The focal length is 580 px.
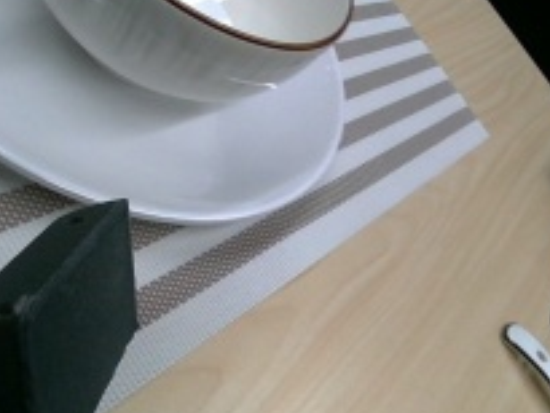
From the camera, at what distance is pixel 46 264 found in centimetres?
7.6

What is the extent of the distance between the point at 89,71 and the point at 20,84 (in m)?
0.028

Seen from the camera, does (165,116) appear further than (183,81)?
Yes

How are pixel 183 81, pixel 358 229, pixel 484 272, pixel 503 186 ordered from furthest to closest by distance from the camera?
1. pixel 503 186
2. pixel 484 272
3. pixel 358 229
4. pixel 183 81

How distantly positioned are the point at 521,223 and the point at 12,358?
0.349m

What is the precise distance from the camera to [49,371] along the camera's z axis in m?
0.071

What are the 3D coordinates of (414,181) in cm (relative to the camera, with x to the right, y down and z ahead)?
(7.5, -1.4, 31.2)

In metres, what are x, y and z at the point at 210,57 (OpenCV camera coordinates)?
(-0.019, -0.043, 0.170)

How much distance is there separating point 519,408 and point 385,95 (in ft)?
0.591

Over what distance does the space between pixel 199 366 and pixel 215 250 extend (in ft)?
0.141

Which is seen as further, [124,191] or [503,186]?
[503,186]

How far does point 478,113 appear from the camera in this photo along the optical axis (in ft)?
1.307

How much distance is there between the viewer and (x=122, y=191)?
0.595ft

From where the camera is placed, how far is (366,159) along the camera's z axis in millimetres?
295

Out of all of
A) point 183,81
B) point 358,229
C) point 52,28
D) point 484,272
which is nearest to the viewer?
point 183,81

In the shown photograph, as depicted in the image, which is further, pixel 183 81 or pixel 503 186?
pixel 503 186

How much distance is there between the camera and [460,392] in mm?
254

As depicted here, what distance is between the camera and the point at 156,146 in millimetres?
210

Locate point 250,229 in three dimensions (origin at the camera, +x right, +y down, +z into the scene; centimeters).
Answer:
(-0.9, 0.9, 22.7)

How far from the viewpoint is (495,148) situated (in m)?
0.388

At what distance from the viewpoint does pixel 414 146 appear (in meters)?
0.329

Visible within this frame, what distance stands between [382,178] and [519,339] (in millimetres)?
106

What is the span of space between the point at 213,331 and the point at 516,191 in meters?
0.260
